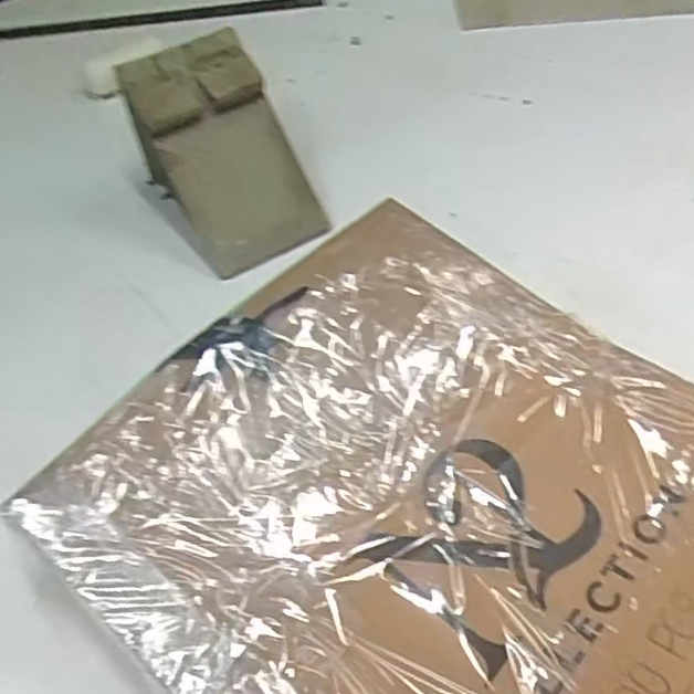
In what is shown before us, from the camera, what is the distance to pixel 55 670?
416mm

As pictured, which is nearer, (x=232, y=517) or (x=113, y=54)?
(x=232, y=517)

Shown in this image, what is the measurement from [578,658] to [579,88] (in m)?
0.60

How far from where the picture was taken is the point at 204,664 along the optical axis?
35.3 centimetres

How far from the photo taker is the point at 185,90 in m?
0.60

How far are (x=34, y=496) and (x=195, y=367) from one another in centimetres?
11.3

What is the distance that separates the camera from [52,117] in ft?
2.64

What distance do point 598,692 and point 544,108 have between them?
587 millimetres

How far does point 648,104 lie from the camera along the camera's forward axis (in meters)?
0.72

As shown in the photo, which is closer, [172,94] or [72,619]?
[72,619]

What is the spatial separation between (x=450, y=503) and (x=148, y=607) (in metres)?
0.17

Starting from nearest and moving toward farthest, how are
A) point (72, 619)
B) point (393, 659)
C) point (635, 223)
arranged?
point (393, 659)
point (72, 619)
point (635, 223)

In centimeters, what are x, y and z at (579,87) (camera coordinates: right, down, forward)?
(24.6, -27.4, 74.4)

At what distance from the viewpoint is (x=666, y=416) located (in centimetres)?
43.0

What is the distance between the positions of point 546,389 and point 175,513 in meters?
0.24

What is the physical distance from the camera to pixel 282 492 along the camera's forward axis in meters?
0.40

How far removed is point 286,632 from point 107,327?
327mm

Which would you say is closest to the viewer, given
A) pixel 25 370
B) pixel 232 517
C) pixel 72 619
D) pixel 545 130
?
pixel 232 517

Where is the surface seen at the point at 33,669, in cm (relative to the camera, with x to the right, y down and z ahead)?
(-18.6, 19.2, 41.8)

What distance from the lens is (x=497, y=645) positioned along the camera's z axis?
14.07 inches

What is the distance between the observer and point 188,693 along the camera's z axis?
34.5 cm

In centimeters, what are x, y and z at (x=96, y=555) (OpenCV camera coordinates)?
(-13.5, 11.2, 37.8)

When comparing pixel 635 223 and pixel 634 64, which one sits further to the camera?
pixel 634 64
